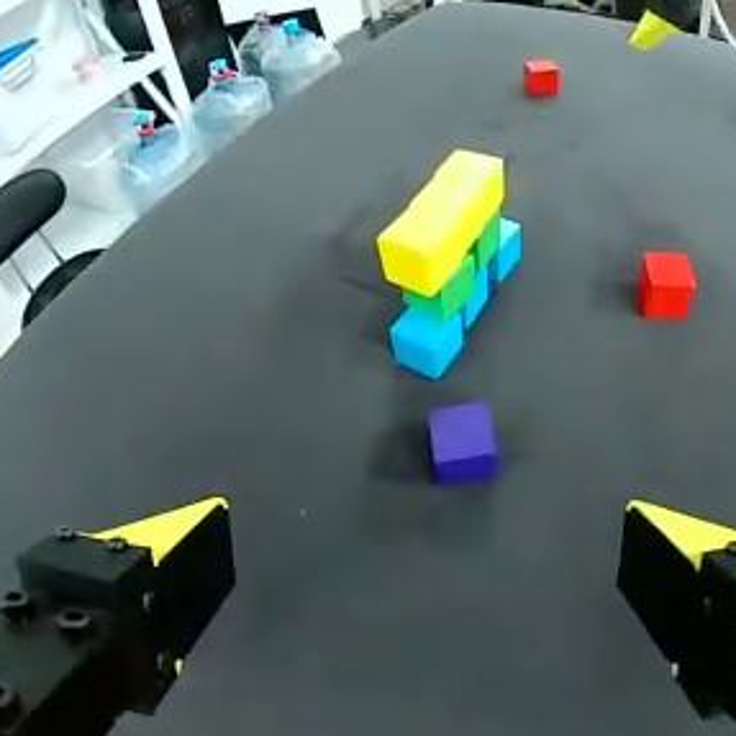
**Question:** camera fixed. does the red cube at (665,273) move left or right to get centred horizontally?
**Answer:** Left.

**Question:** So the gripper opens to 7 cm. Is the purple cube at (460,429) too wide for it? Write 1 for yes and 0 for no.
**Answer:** 0

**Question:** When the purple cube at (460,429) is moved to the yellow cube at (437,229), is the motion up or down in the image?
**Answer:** Up.

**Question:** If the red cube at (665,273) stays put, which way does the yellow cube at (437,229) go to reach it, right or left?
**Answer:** Right.

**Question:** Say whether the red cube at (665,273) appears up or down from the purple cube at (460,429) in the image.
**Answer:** Up.

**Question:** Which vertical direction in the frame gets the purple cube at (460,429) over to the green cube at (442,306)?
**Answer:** Up.

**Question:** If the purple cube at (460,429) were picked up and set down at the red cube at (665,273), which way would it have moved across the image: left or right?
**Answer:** Right.

